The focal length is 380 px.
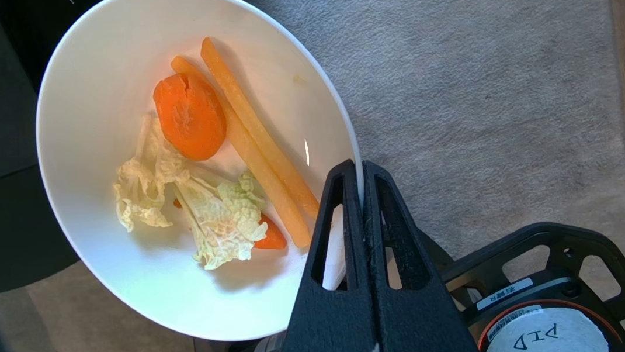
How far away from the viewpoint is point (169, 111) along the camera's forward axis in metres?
0.15

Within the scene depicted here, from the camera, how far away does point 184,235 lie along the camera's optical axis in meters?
0.17

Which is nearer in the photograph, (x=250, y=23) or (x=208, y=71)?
(x=250, y=23)

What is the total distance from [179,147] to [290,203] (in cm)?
5.2

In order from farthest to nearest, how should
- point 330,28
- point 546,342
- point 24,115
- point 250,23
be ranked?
point 330,28 > point 24,115 > point 546,342 > point 250,23

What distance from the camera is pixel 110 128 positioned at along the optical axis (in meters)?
0.15

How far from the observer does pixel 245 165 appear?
163 millimetres

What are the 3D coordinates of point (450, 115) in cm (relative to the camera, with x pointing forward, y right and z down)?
(71.5, 26.5, -11.6)

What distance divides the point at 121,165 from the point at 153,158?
13 mm

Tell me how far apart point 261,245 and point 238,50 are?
3.10 inches

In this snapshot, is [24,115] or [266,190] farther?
[24,115]

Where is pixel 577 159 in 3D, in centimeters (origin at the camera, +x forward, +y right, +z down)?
(69.0, 50.6, -3.2)

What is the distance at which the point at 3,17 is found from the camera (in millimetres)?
362

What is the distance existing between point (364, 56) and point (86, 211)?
63.9 cm

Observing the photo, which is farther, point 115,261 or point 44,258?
point 44,258

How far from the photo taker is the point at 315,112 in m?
0.14

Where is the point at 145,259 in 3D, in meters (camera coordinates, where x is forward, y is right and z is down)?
(0.160, -0.070, 0.035)

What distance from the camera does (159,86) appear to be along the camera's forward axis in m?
0.15

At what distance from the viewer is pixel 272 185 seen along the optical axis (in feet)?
0.50

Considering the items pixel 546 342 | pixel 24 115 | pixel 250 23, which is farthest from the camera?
pixel 24 115

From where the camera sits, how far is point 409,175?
2.526 feet

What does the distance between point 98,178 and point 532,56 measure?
730 mm
